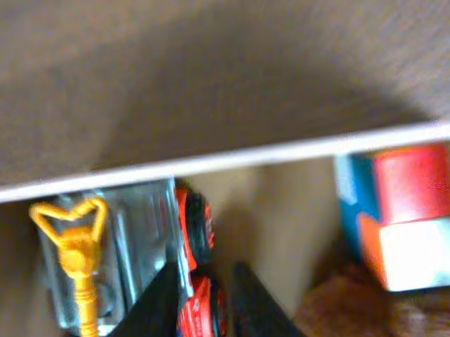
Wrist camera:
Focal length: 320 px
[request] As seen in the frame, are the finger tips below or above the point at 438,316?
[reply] above
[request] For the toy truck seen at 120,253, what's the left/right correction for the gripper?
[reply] left: 1.1 inches
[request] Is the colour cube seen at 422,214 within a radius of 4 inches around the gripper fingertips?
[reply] yes
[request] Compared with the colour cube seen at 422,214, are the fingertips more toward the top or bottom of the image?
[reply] bottom
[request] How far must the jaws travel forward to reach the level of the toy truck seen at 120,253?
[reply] 0.4 inches
